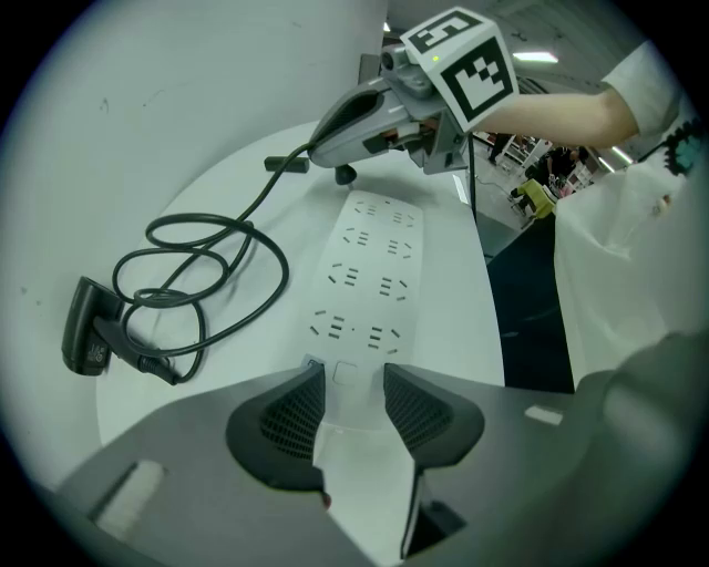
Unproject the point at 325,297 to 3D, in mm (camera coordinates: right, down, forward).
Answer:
(-24, 12, 137)

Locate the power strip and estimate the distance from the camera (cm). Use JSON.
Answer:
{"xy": [371, 265], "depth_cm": 14.4}

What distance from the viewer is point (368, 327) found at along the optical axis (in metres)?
0.132

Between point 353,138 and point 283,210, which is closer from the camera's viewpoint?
point 353,138

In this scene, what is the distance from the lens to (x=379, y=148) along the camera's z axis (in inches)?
5.00

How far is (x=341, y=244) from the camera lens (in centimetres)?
15.0

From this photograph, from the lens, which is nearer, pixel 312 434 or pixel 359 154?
pixel 312 434

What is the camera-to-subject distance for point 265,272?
0.516 ft

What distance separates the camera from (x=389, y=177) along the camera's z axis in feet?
0.802

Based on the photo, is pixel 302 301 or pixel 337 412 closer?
pixel 337 412

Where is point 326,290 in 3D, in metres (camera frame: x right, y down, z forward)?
(-0.024, 0.007, 0.139)

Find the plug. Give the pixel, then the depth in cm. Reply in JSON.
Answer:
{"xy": [346, 174], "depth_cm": 18.0}

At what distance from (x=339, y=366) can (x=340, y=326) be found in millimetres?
32

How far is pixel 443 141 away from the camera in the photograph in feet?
0.408

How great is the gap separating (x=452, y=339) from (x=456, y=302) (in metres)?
0.039

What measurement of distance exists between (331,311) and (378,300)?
0.131 ft

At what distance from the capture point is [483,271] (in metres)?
0.176

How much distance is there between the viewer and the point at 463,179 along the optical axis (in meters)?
0.272
